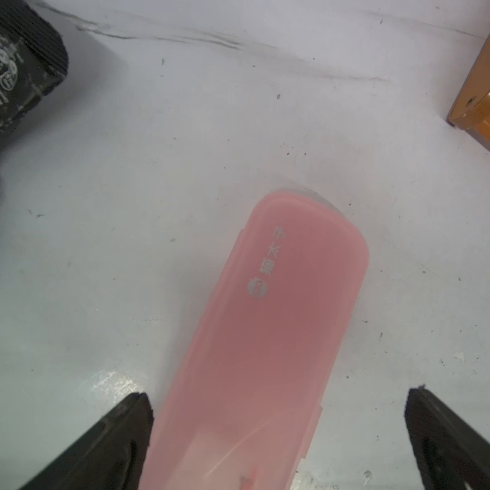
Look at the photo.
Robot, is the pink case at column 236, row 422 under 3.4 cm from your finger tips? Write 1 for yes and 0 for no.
0
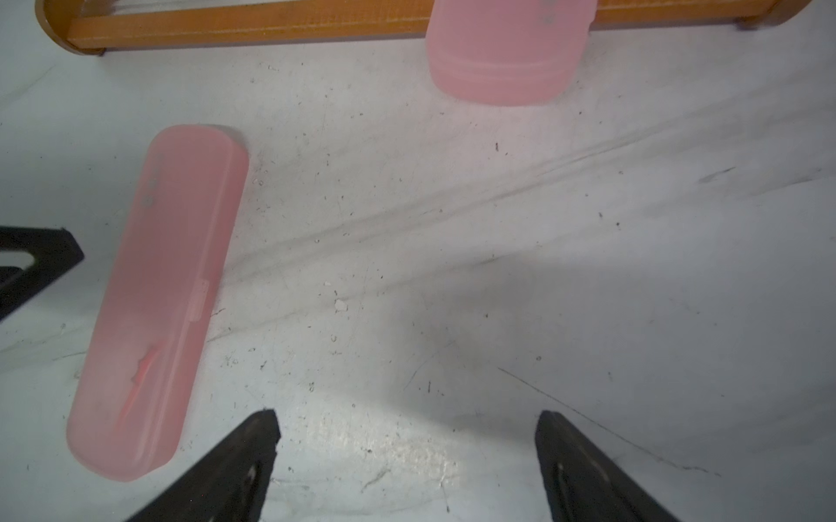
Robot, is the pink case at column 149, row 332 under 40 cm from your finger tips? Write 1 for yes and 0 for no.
1
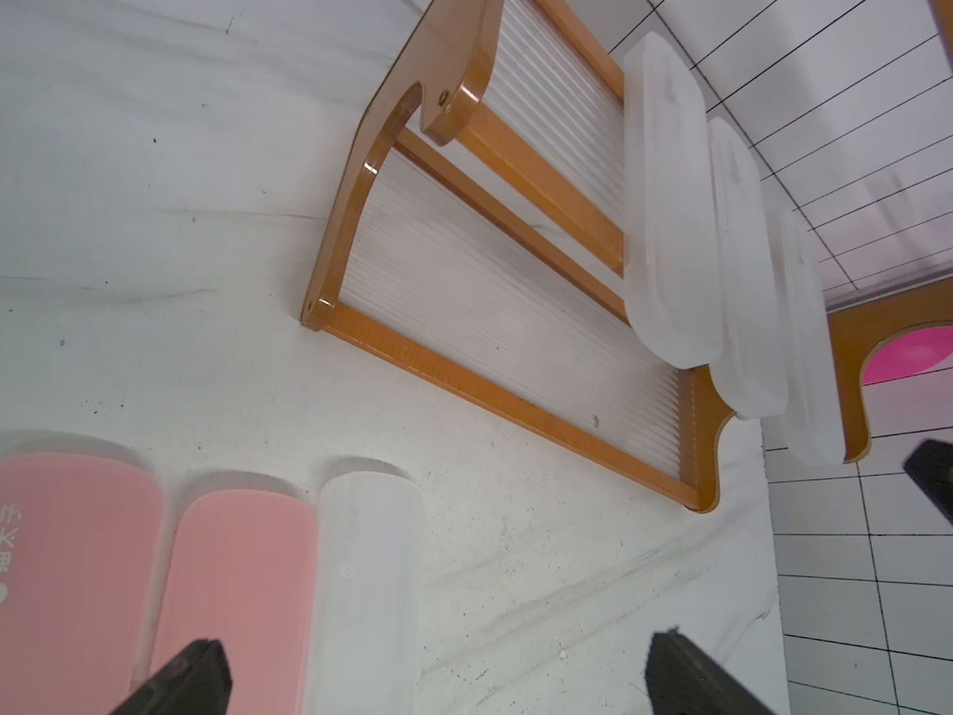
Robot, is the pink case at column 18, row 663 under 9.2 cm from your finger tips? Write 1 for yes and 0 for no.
0
